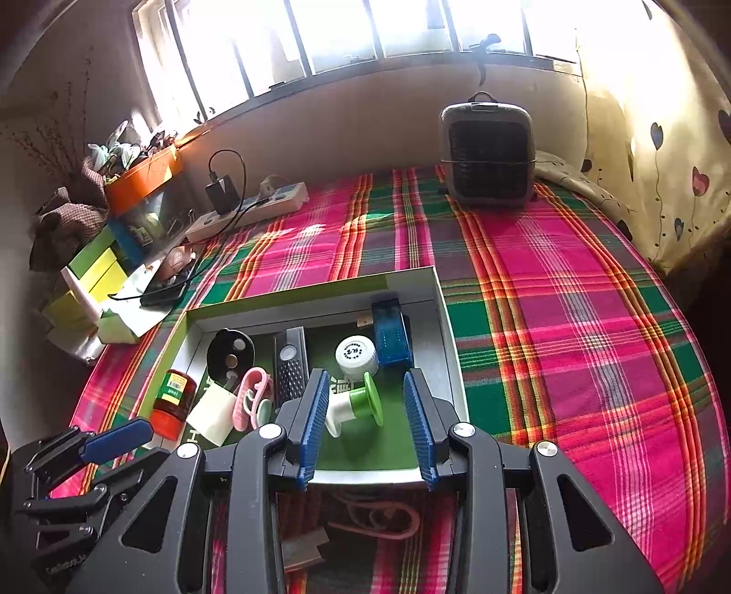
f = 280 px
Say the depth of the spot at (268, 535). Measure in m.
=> 0.04 m
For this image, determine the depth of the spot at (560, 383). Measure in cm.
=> 15 cm
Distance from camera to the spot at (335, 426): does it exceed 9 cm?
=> yes
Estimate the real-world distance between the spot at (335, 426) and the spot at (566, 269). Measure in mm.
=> 241 mm
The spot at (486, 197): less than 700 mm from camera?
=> yes
